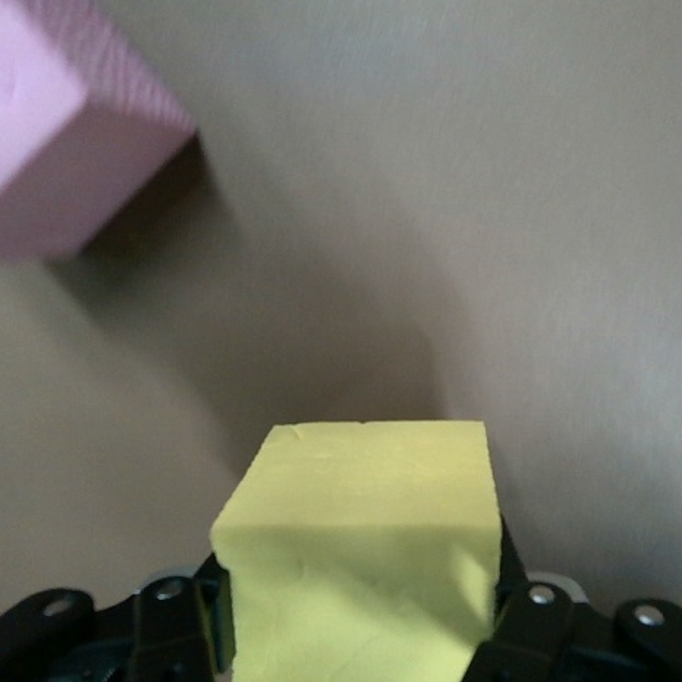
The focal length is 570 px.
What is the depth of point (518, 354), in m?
0.20
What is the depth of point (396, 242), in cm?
18.9
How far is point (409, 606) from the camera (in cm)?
12.0
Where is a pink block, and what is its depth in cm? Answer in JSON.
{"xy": [55, 119], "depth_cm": 12.8}
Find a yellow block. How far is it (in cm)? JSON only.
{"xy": [357, 533], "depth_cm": 11.8}
